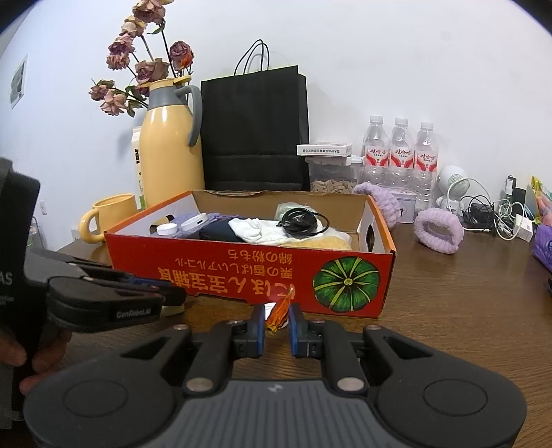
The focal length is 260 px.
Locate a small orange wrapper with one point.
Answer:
(277, 314)

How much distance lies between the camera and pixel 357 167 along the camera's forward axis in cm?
47.3

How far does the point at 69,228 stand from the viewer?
3.433ft

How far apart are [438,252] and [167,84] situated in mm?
585

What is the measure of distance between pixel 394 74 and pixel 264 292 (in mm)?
592

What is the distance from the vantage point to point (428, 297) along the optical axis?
0.251 m

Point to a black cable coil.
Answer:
(300,220)

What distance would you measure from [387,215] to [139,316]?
39.3cm

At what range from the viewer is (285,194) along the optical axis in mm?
423

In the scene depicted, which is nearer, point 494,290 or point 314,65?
point 494,290

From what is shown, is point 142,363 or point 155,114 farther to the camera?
point 155,114

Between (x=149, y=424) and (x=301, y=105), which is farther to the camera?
(x=301, y=105)

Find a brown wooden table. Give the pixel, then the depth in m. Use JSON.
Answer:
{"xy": [448, 310], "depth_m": 0.227}

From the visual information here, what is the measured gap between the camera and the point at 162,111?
16.42 inches

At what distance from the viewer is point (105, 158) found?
79.8 cm

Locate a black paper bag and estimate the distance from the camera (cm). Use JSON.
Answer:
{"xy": [255, 131], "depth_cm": 52.3}

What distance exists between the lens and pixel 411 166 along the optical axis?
1.662 feet

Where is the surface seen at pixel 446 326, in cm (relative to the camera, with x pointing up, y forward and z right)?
(-7.7, 20.5, 16.9)

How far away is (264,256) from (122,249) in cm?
17.7

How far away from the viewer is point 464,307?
0.741 ft

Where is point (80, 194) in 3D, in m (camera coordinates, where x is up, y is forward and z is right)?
(0.252, 0.918, -0.910)
